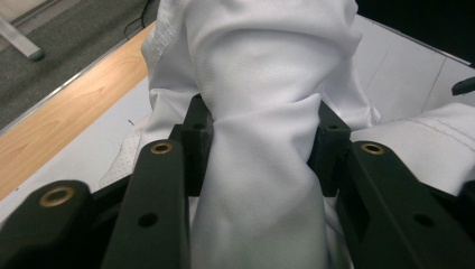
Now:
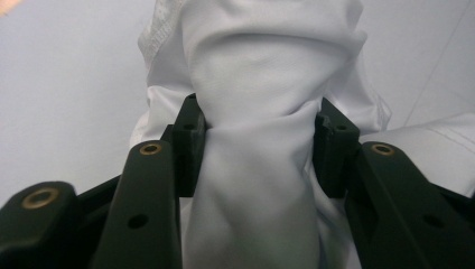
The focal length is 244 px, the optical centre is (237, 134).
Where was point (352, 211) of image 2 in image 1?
on the gripper
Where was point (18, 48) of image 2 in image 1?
[143, 103]
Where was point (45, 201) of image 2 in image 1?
on the gripper
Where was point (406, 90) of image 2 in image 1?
hidden
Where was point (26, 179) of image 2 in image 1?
hidden
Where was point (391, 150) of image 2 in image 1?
on the gripper
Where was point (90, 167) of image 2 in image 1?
hidden
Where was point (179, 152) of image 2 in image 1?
on the gripper
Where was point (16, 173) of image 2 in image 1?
hidden
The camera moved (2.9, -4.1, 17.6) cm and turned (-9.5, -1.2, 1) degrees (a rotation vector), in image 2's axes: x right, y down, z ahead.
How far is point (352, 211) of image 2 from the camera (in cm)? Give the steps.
In image 1: it moves with the camera, so can't triangulate
Depth by eye ≈ 7.7 cm
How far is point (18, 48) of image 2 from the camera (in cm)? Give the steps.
In image 1: (143, 103)
Lens distortion: small
Corrected for the turn = (143, 103) rotated by (9.5, 1.2, -1) degrees = (145, 63)
Disparity in x = 145 - 18 = 127 px
Pixels from centre = 145 - 237 = -92 px
Depth = (focal length · move right - pixels from centre · move ahead) / disparity = (244 · 2.9 - (-92) · 17.6) / 127 = (707.6 - (-1619.2)) / 127 = 2326.8 / 127 = 18.3 cm
